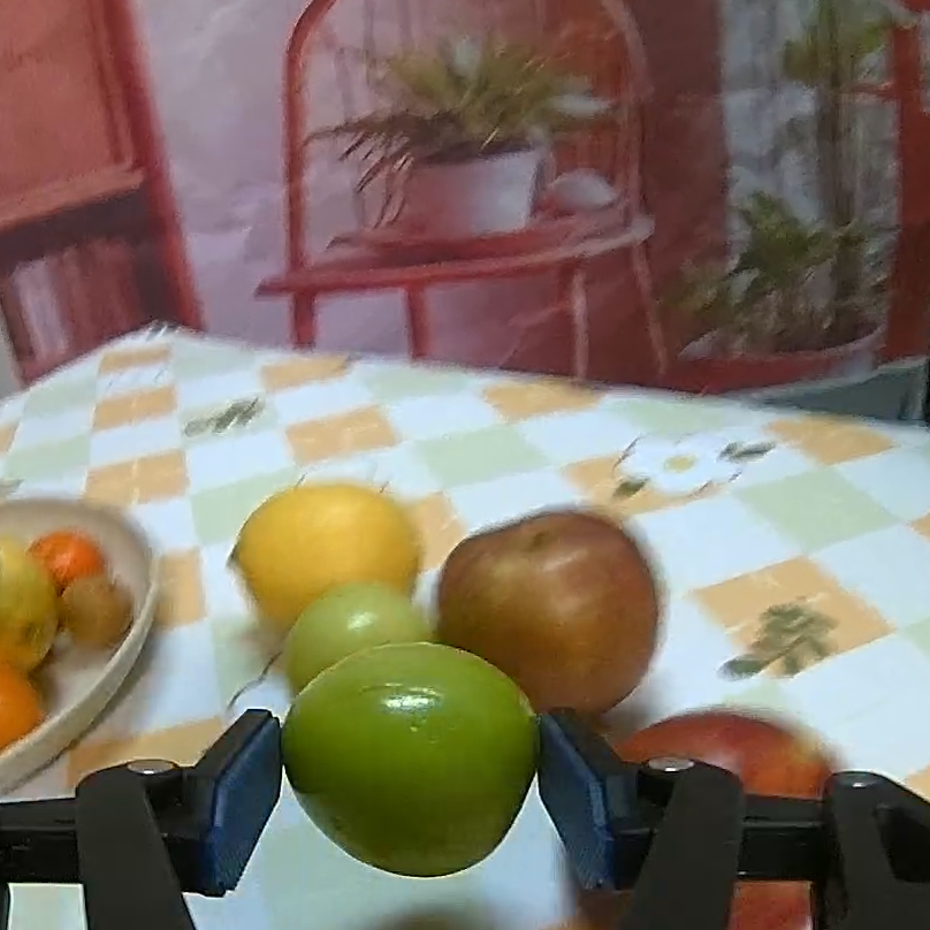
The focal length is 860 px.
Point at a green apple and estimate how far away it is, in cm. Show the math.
Position in the image: (411, 755)
Edge pixels: (288, 718), (528, 793)
Size in the image = √((528 - 288)² + (793 - 718)²) = 251 px
Actual size ≈ 4.0 cm
Depth = focal length · actual size / size in the image = 860 · 4.0 / 251 = 13.7 cm
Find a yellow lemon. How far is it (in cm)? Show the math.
Position in the image: (326, 548)
Edge pixels: (239, 576), (410, 519)
Size in the image = √((410 - 239)² + (576 - 519)²) = 180 px
Actual size ≈ 5.9 cm
Depth = focal length · actual size / size in the image = 860 · 5.9 / 180 = 28.2 cm
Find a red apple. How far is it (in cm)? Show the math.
Position in the image: (549, 609)
Edge pixels: (469, 537), (650, 667)
Size in the image = √((650 - 469)² + (667 - 537)²) = 223 px
Actual size ≈ 6.2 cm
Depth = focal length · actual size / size in the image = 860 · 6.2 / 223 = 23.9 cm
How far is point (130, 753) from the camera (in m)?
0.255
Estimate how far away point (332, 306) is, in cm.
89.6
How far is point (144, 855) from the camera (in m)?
0.075
